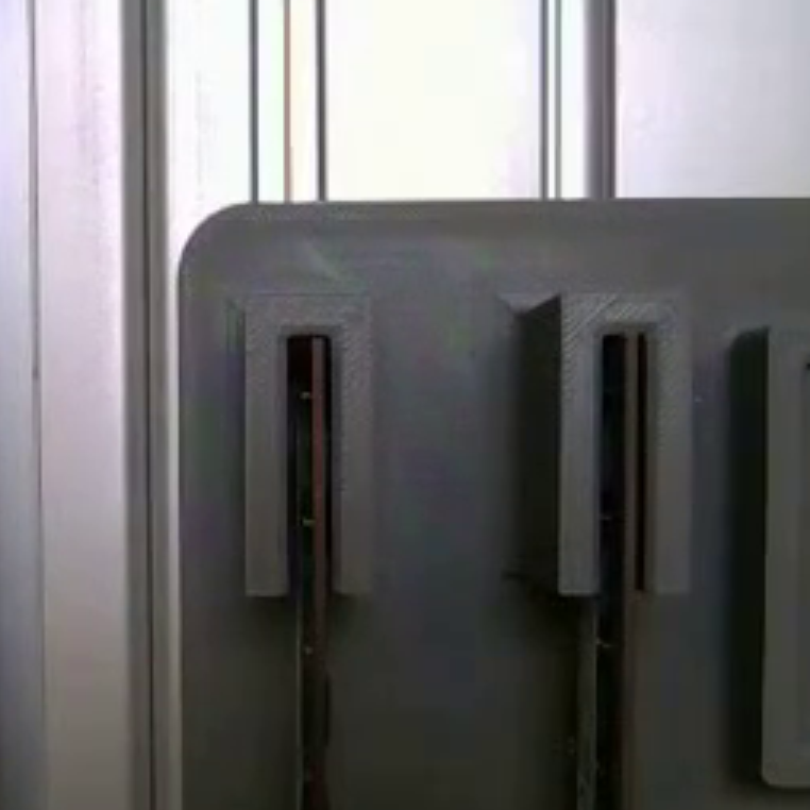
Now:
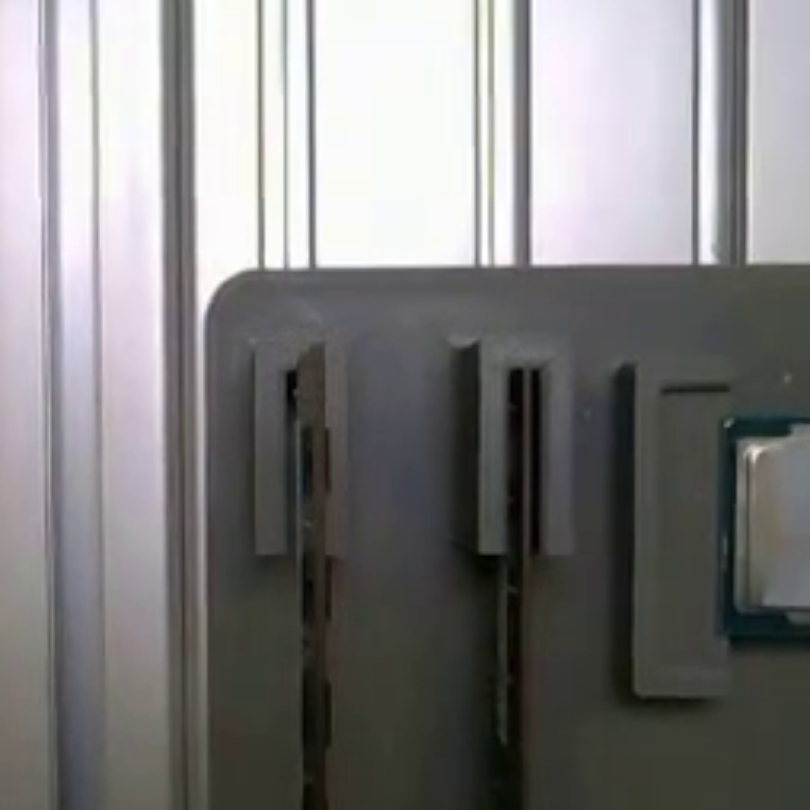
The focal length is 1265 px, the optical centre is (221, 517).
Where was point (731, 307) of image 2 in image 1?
out of view
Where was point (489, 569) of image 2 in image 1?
[570, 613]
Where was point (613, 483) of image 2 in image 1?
[732, 491]
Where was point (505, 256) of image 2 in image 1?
[582, 187]
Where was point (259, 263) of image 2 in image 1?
[252, 187]
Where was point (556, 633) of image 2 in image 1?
[652, 693]
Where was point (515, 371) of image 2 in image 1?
[611, 340]
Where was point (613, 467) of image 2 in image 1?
[732, 469]
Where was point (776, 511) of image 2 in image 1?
out of view
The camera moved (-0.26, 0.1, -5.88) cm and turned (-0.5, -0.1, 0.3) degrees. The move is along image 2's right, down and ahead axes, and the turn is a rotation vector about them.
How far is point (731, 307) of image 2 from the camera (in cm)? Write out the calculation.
In image 1: out of view, so can't triangulate
Depth by eye ≈ 22.0 cm
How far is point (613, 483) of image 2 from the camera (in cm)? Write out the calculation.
In image 1: (732, 491)
Lens distortion: small
Corrected for the turn = (732, 491) rotated by (0.5, 0.1, -0.3) degrees = (735, 477)
Disparity in x = 735 − 613 = 122 px
Pixels from centre = 735 − 221 = 514 px
Depth = (focal length × move right − pixels from centre × move ahead) / disparity = (1265 × (-0.26) − 514 × (-5.88)) / 122 = (-328.9 − (-3022.32)) / 122 = 2693.42 / 122 = 22.1 cm
